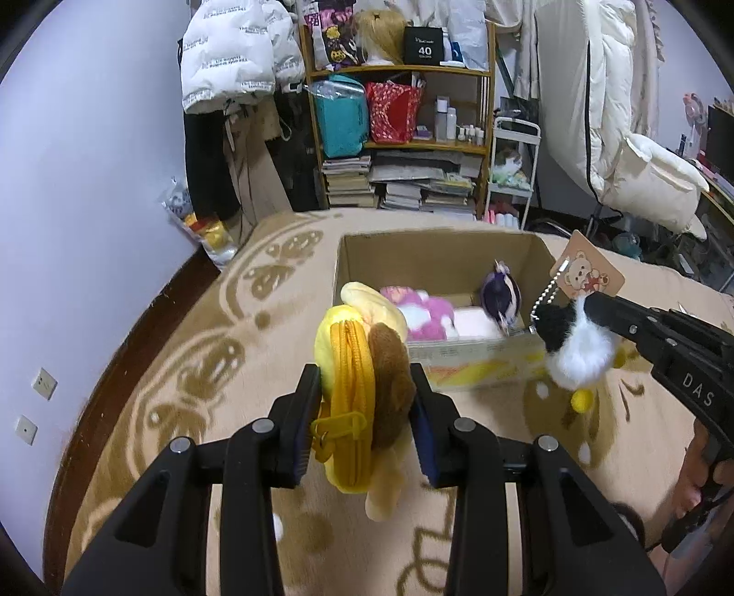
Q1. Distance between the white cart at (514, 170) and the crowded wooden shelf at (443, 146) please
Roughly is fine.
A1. 310 millimeters

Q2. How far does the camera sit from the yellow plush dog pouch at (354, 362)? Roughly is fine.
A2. 94 millimeters

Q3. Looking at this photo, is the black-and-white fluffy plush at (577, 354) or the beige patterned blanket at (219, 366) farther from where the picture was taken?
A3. the beige patterned blanket

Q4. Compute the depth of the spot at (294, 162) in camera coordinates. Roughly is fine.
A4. 1110 millimeters

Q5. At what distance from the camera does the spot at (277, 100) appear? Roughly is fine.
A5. 916 millimeters

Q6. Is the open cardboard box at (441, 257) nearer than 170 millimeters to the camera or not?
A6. no

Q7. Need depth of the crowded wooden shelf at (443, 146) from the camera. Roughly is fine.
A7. 956 millimeters

